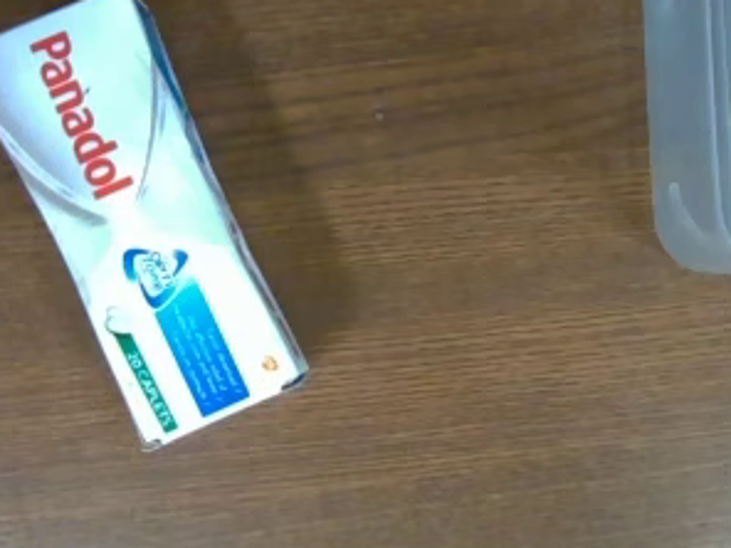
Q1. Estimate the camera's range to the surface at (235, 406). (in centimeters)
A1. About 23.1 centimeters

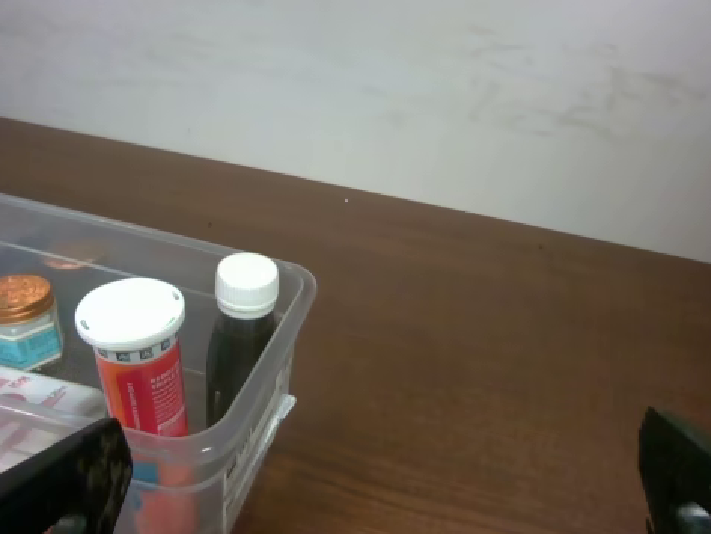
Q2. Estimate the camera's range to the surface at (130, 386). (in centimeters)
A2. About 16.8 centimeters

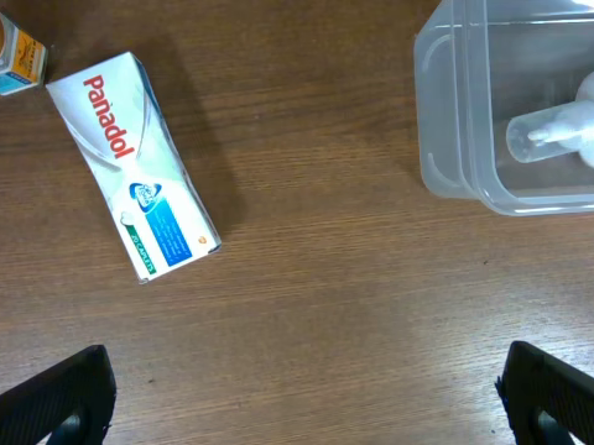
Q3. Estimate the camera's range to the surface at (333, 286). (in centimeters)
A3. About 26.7 centimeters

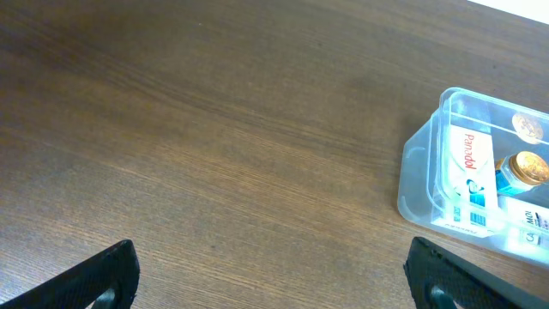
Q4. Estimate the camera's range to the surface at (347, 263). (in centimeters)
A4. About 30.0 centimeters

